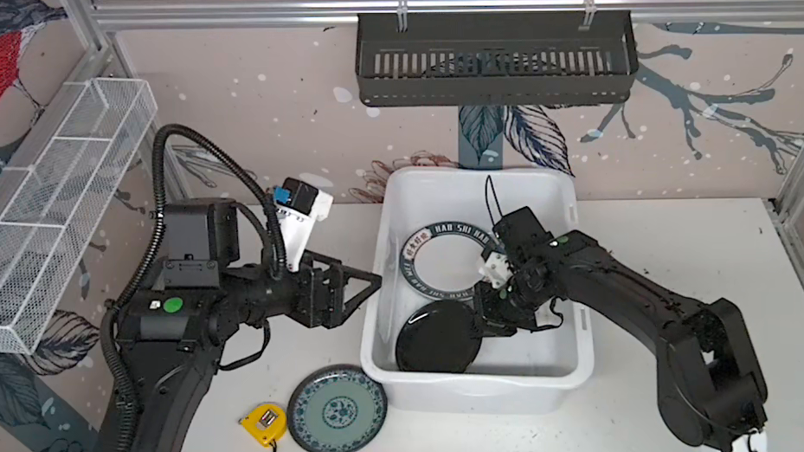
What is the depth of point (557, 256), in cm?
76.7
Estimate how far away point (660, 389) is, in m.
0.63
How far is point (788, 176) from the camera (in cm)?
121.7
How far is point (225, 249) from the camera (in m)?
0.59
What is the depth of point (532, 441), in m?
0.93
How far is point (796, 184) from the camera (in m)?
1.20
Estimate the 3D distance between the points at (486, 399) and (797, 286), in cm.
61.9
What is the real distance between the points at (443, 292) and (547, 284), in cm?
31.4
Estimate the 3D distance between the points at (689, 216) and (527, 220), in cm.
50.8
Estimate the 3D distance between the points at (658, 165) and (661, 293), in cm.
60.8
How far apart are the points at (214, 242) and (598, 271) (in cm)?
41.8
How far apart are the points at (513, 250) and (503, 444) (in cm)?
29.0
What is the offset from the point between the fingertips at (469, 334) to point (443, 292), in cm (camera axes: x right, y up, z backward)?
-4.3, 6.4, -6.7
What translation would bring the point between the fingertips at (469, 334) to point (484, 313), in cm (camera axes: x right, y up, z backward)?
1.9, 4.3, 10.3
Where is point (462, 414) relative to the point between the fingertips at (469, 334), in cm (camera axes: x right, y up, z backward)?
-1.2, -11.3, 5.5
